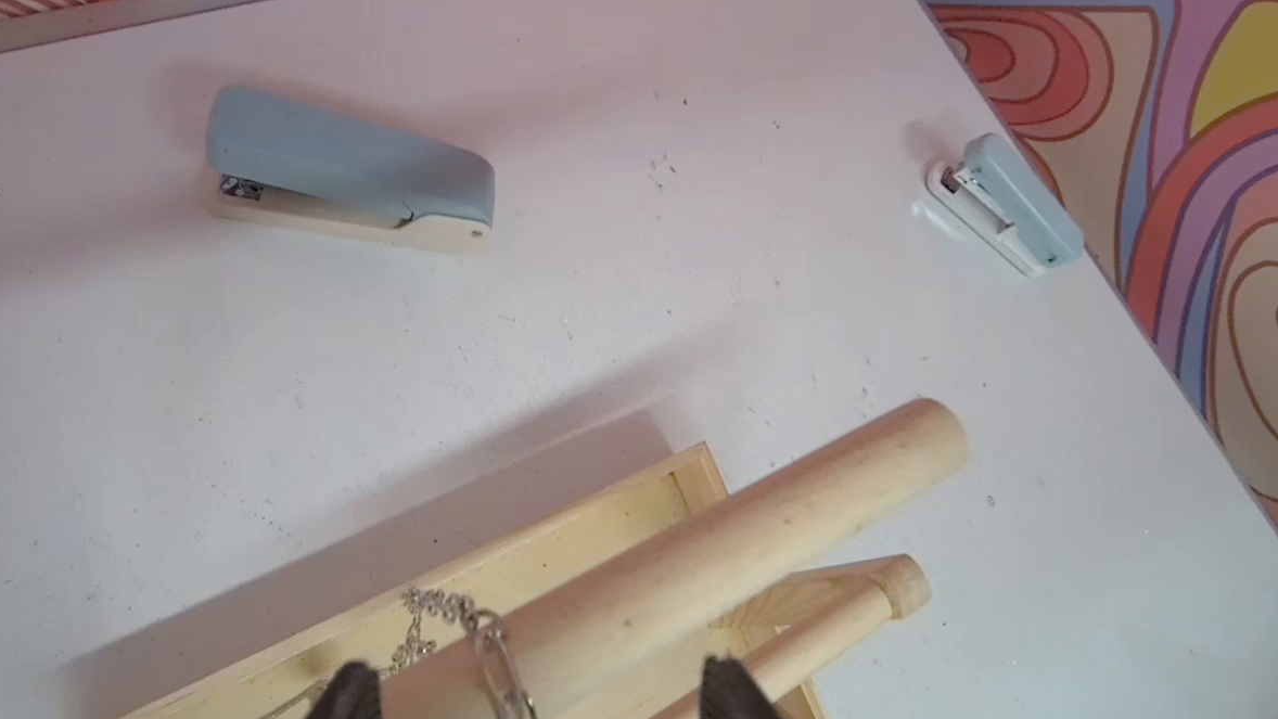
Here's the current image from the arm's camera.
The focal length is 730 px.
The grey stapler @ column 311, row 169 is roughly 64 millimeters across.
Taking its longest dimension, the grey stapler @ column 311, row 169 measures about 144 millimeters.
